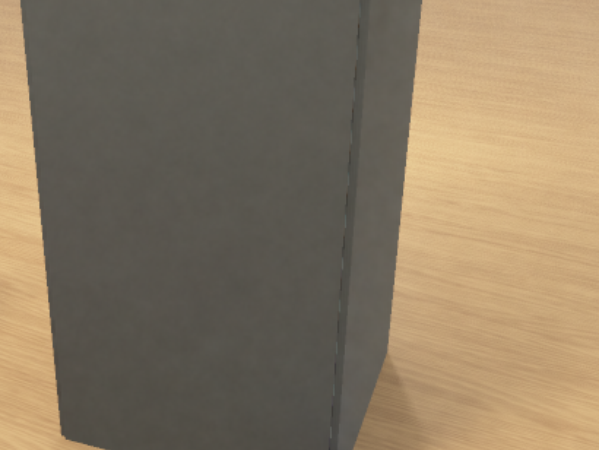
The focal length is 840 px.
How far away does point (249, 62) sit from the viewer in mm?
637

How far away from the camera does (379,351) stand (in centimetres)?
95.8

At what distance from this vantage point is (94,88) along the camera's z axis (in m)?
0.686

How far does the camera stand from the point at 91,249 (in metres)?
0.756

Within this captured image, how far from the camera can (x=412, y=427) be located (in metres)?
0.912

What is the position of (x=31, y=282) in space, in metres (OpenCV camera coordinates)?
(-0.371, 0.080, 1.148)

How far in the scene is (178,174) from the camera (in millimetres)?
697

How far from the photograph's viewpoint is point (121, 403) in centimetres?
82.4

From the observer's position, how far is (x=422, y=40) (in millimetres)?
2534

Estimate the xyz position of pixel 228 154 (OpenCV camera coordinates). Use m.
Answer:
(-0.058, -0.058, 0.675)

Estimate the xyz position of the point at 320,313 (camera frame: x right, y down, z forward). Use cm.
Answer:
(1.8, 7.5, 71.3)

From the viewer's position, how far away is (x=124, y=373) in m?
0.806
